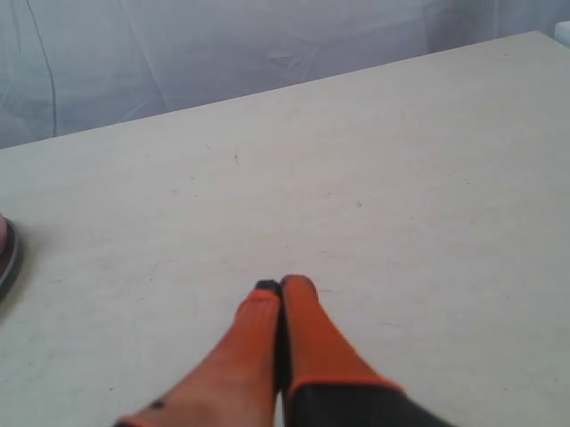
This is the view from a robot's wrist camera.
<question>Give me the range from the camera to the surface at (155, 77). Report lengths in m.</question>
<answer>Somewhere near 0.803 m.</answer>
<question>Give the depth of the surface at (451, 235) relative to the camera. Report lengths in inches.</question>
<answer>14.2 in or so.</answer>
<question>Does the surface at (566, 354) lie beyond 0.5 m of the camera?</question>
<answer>No.</answer>
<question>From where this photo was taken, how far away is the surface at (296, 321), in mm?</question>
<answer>93 mm, roughly.</answer>
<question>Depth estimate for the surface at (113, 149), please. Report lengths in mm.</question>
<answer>626 mm.</answer>
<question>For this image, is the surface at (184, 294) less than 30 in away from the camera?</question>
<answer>Yes.</answer>
